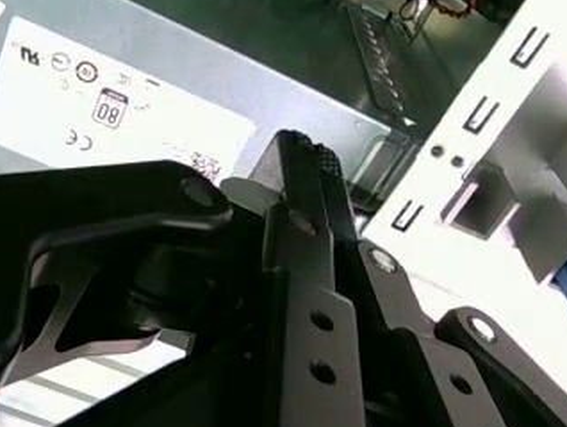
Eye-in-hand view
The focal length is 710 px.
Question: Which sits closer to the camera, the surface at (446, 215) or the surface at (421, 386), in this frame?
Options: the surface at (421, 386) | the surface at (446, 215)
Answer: the surface at (421, 386)

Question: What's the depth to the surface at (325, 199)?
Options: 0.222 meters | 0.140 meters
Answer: 0.140 meters

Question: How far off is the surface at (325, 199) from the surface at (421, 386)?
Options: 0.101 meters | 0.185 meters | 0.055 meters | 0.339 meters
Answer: 0.055 meters

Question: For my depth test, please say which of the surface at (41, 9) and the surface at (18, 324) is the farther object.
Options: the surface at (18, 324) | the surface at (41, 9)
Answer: the surface at (41, 9)

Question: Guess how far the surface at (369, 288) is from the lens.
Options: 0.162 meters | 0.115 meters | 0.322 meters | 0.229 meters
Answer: 0.115 meters

